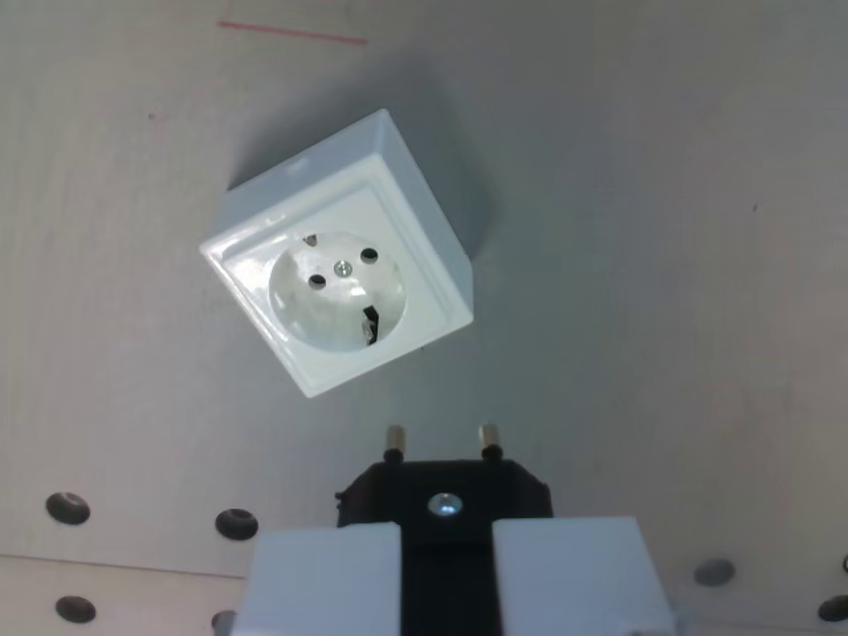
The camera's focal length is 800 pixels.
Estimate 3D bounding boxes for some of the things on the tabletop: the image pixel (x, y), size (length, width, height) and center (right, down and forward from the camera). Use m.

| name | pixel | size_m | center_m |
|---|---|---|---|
| white power socket | [342, 255] | [0.061, 0.061, 0.052] | [-0.024, -0.023, 0.257] |

